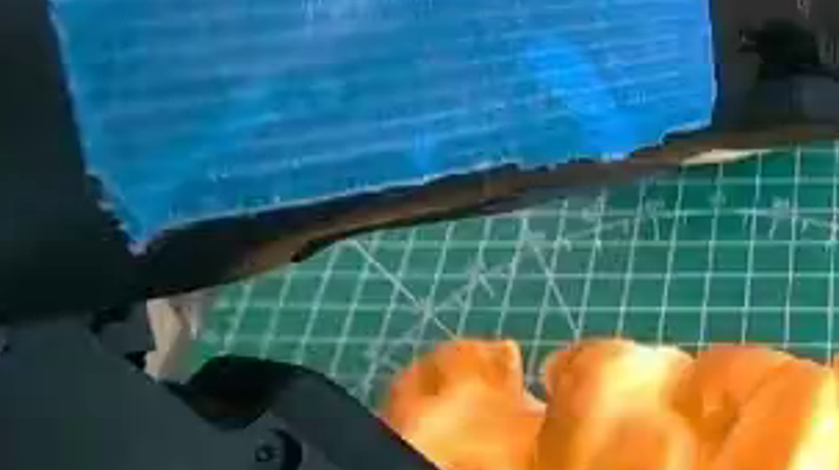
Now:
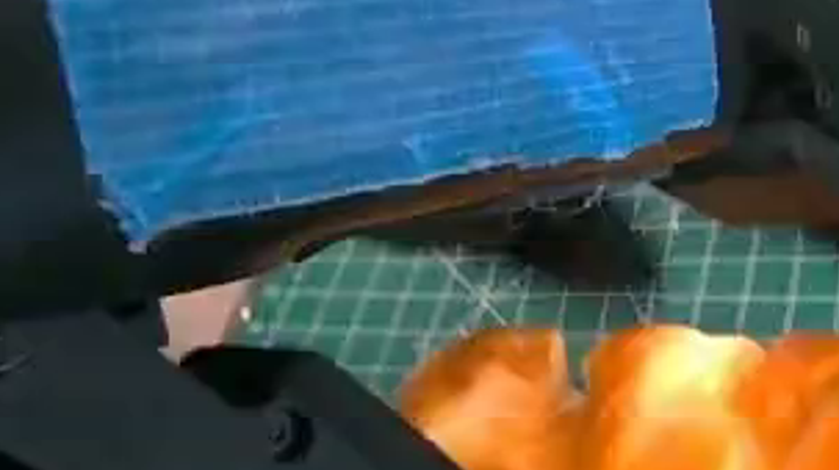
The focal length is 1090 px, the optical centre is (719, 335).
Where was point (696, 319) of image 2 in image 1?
[621, 328]
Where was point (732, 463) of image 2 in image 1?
[674, 452]
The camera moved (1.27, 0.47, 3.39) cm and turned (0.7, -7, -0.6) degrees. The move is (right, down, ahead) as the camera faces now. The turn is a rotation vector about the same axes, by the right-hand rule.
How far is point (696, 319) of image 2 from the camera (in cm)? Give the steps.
Same point in image 1: (621, 328)
Lens distortion: small
Corrected for the turn = (621, 328) rotated by (-0.7, 7, 0.6) degrees = (754, 341)
Disparity in x = 754 - 696 = 58 px
Pixels from centre = 754 - 719 = 35 px
Depth = (focal length * move right - pixels from centre * move ahead) / disparity = (1090 * 1.27 - 35 * 3.39) / 58 = (1384.3 - 118.65) / 58 = 1265.65 / 58 = 21.8 cm
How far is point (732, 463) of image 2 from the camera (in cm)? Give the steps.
Same point in image 1: (674, 452)
Lens distortion: small
Corrected for the turn = (674, 452) rotated by (-0.7, 7, 0.6) degrees = (806, 466)
Disparity in x = 806 - 732 = 74 px
Pixels from centre = 806 - 719 = 87 px
Depth = (focal length * move right - pixels from centre * move ahead) / disparity = (1090 * 1.27 - 87 * 3.39) / 74 = (1384.3 - 294.93) / 74 = 1089.37 / 74 = 14.7 cm
